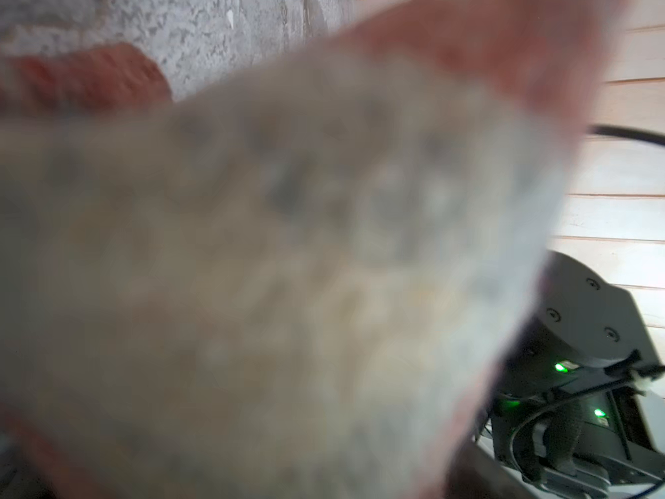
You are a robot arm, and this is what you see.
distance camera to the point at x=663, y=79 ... 48.2 cm.
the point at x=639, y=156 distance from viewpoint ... 52.4 cm.
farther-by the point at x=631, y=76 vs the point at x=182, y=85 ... 37.8 cm.
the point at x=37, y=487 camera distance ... 6.3 cm.
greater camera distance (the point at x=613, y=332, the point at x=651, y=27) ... The point at x=651, y=27.
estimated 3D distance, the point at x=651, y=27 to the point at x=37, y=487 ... 65.1 cm.
